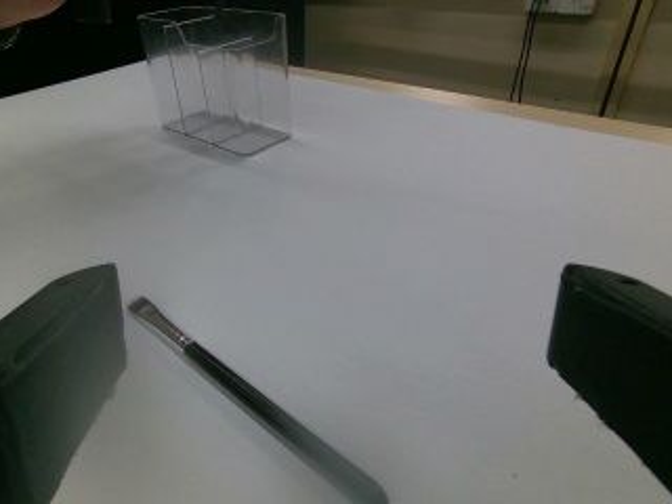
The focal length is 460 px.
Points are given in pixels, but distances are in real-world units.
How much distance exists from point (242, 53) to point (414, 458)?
0.971ft

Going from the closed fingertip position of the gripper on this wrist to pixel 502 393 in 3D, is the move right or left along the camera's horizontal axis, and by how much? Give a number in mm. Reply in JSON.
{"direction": "right", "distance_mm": 67}

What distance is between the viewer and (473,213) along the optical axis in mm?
298

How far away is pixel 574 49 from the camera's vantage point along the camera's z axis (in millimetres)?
1335

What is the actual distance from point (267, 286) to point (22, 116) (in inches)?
17.08

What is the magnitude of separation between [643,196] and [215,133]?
31.4 centimetres

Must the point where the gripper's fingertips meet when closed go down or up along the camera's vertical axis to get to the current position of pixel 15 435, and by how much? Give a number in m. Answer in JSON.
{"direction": "down", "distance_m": 0.018}

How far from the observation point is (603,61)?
4.323 ft

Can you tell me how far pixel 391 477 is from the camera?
158mm

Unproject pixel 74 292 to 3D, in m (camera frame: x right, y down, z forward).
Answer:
(-0.045, 0.007, 0.074)

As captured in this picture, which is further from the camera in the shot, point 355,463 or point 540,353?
point 540,353

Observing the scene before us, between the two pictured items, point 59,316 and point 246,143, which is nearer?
point 59,316

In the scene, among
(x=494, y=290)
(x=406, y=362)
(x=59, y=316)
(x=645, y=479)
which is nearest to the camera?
(x=59, y=316)

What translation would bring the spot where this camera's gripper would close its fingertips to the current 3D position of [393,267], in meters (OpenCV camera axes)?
(0.033, 0.002, 0.140)

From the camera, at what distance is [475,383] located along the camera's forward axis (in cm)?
19.1

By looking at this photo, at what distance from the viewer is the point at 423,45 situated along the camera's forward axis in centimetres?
150.5

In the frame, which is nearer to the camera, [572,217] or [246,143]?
[572,217]

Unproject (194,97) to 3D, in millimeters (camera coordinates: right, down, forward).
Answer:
(-120, -130, 374)

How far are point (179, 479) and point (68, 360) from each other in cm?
11.0

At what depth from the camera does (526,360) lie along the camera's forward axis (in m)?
0.201

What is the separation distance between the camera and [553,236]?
10.87 inches

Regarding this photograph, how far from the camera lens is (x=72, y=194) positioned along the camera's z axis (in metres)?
0.328

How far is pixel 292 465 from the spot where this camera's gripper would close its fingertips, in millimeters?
86

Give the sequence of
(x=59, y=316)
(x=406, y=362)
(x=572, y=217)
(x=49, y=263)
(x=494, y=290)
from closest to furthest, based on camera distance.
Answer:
1. (x=59, y=316)
2. (x=406, y=362)
3. (x=494, y=290)
4. (x=49, y=263)
5. (x=572, y=217)

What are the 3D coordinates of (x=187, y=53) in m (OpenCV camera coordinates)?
(-0.118, -0.158, 0.351)

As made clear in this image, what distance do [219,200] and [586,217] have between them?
0.236 metres

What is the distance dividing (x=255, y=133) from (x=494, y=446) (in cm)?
29.2
